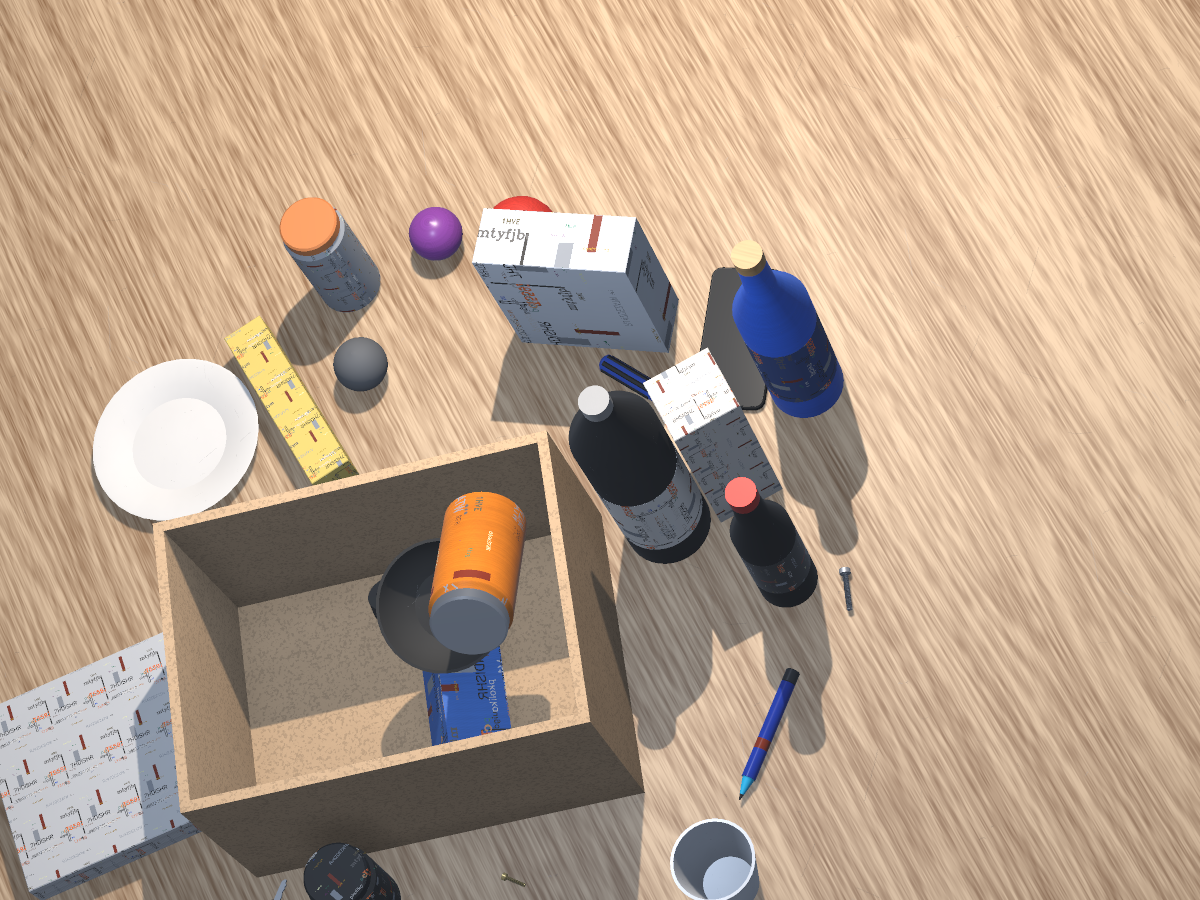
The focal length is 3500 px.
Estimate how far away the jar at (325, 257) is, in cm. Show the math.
Actual span ≈ 6.5 cm
Edge pixels: (304, 272), (355, 236)
Apparent span = √((355 - 304)² + (272 - 236)²) = 62 px
Distance from the camera = focal length × actual span / apparent span = 3500 × 6.5 / 62 = 366.9 cm
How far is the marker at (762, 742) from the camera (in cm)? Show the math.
Actual span ≈ 13.8 cm
Edge pixels: (739, 799), (793, 669)
Apparent span = √((793 - 739)² + (799 - 669)²) = 141 px
Distance from the camera = focal length × actual span / apparent span = 3500 × 13.8 / 141 = 342.6 cm
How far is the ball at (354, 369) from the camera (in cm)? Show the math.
Actual span ≈ 5.6 cm
Edge pixels: (341, 383), (379, 345)
Apparent span = √((379 - 341)² + (383 - 345)²) = 54 px
Distance from the camera = focal length × actual span / apparent span = 3500 × 5.6 / 54 = 363.0 cm
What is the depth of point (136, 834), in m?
3.485
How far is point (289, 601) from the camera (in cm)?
358.1
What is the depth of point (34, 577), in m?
3.667
